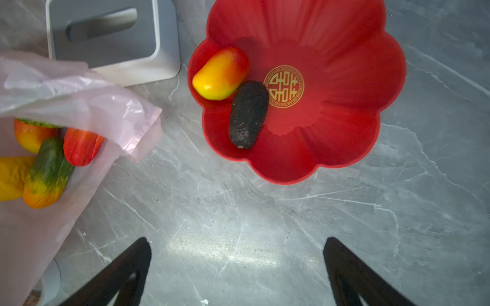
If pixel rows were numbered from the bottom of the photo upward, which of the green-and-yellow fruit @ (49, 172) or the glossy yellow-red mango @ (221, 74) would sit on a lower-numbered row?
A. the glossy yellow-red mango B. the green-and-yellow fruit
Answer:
B
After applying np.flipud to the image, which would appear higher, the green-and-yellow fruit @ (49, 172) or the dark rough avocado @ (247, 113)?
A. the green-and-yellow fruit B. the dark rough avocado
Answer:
A
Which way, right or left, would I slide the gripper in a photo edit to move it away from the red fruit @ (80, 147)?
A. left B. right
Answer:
B
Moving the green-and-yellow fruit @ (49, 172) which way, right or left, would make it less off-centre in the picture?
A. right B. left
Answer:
A
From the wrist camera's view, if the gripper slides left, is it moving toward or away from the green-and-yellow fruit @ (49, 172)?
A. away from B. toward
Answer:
B
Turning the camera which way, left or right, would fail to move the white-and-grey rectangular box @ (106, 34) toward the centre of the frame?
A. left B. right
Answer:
B
